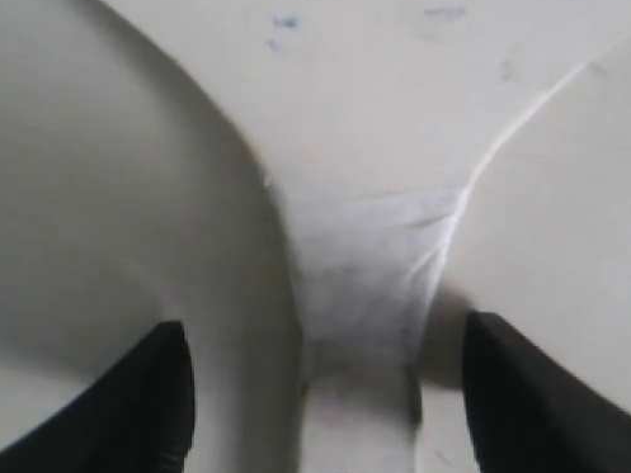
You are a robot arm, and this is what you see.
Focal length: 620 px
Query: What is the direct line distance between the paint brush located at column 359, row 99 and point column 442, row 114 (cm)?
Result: ~1.4 cm
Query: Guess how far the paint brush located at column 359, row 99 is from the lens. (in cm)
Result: ~9.9 cm
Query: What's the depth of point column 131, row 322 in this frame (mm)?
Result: ~125 mm
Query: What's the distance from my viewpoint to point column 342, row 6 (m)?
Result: ~0.094 m
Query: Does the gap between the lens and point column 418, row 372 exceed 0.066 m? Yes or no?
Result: yes
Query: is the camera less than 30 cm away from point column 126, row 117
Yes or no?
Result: yes
